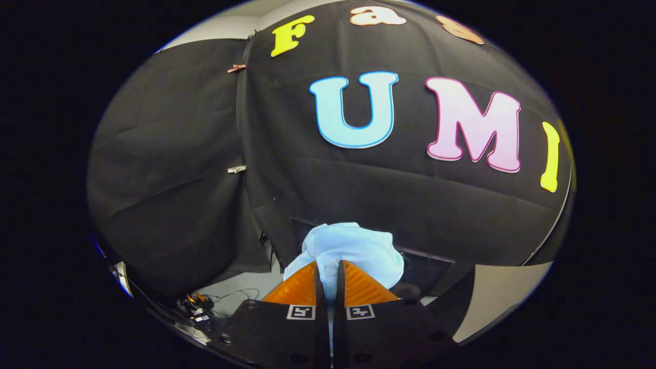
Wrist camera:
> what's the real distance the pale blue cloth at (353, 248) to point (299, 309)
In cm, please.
Straight line: 8.9cm.
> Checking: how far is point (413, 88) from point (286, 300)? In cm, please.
Roughly 58.6cm in a straight line.
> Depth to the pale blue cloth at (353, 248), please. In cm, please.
I'd estimate 14.2cm.
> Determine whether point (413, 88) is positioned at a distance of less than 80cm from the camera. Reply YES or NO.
YES.
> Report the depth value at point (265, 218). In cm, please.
Roughly 95.3cm.
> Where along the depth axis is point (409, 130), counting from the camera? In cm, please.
Looks like 44.0cm.
